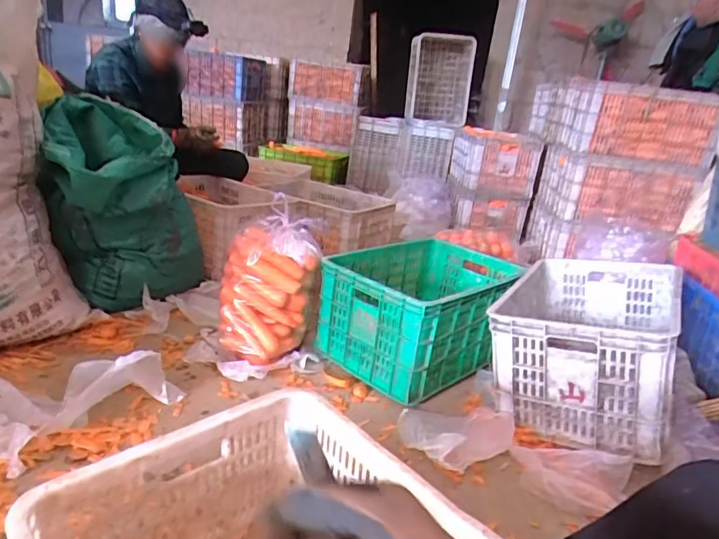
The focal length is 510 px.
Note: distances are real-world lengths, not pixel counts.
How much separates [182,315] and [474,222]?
1483 mm

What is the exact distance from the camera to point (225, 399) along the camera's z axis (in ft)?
3.63

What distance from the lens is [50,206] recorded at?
1.27 m

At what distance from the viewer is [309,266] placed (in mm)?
1256

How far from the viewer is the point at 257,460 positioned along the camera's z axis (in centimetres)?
68.5

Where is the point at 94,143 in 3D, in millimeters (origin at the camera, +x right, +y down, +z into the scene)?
(-797, -378, 1523)

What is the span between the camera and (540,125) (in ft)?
7.88

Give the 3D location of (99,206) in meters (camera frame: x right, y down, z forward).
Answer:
(-0.640, -0.156, 1.248)

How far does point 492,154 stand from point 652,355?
5.099 feet

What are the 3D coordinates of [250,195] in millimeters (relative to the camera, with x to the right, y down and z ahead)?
(-442, -300, 2055)

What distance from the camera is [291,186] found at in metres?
2.22

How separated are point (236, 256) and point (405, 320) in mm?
447

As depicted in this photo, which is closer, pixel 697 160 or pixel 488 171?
pixel 697 160

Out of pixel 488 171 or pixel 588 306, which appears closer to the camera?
pixel 588 306

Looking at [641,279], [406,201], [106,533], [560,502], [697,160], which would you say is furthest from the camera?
[406,201]

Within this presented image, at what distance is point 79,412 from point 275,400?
540 mm

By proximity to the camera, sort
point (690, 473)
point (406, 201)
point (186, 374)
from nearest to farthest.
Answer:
point (690, 473) → point (186, 374) → point (406, 201)

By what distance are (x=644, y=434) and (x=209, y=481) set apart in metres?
0.79

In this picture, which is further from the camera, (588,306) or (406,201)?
(406,201)

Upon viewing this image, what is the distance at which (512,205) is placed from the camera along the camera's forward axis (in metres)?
2.39

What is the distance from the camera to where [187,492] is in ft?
2.04

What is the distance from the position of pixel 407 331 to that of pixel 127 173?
78.2 cm

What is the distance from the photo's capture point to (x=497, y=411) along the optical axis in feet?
3.60
